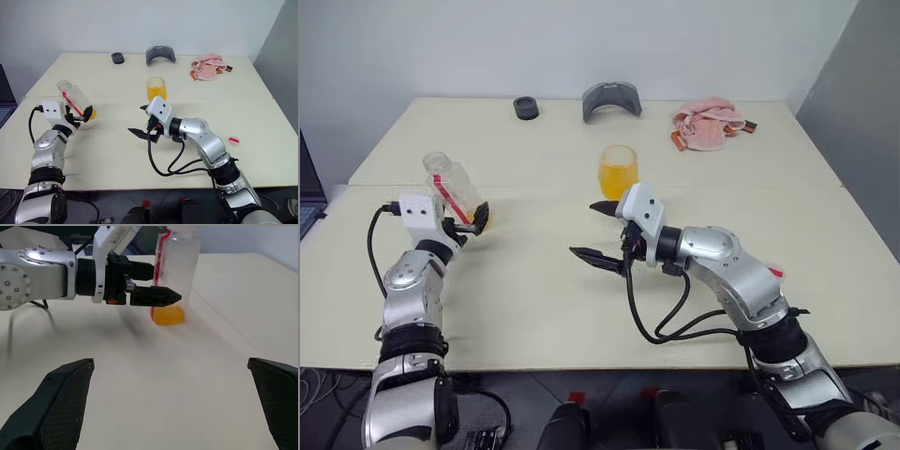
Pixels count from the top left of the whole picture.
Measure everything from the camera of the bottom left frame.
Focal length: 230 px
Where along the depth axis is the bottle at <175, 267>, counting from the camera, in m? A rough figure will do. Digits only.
0.34
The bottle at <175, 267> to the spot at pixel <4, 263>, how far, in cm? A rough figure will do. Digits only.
22
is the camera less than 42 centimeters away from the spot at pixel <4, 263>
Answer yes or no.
yes
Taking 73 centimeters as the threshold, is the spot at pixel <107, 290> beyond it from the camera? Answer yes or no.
no
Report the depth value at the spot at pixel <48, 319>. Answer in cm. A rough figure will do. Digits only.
35
